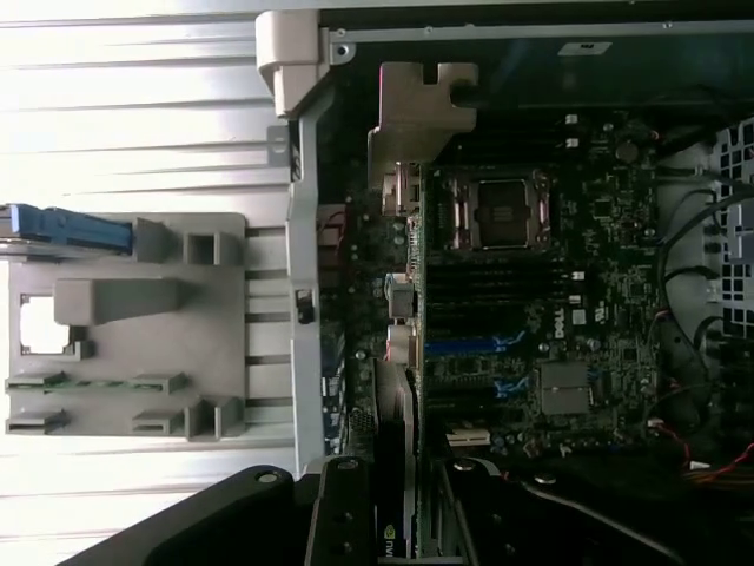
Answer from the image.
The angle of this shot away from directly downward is 2°.
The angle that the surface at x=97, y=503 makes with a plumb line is 90°.
